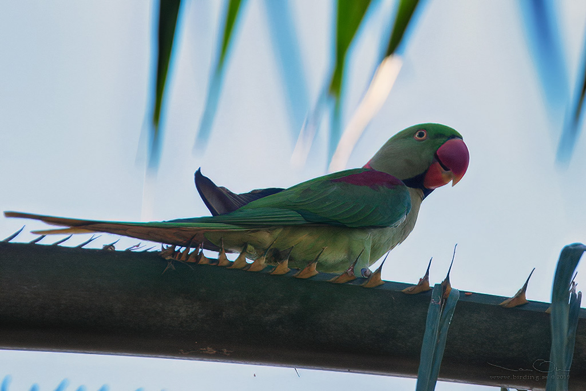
A straight line from the alexandrine parakeet seen at x=314, y=208 to the point at x=343, y=236 would be 3.7 cm long.
The alexandrine parakeet seen at x=314, y=208 lies at roughly 72.6 cm from the camera.
In this image, the depth of the point at x=432, y=328 is roughly 43.8 cm.
Along the camera's viewing axis, the point at x=303, y=200 is 73.3 cm out.
